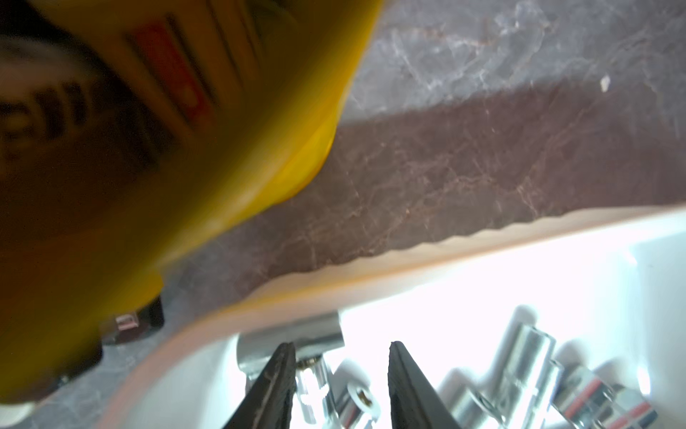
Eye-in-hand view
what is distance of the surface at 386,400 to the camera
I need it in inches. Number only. 5.0
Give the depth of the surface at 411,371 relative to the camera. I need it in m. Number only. 0.074
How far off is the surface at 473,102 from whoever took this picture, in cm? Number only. 12.0
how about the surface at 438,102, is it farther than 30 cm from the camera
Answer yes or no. no
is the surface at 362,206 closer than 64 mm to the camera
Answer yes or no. no
